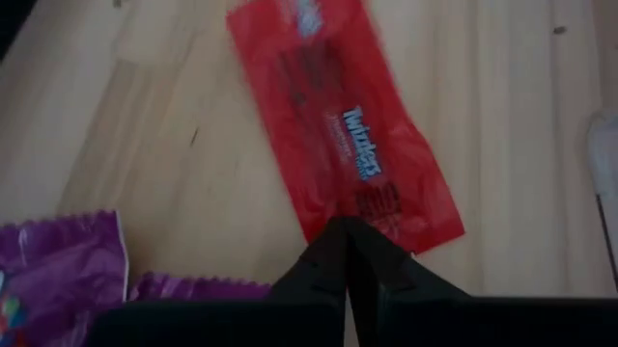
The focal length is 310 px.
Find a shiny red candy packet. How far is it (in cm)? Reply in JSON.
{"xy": [337, 145], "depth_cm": 11.2}
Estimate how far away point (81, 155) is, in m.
0.109
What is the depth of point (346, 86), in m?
0.116
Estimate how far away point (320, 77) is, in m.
0.117
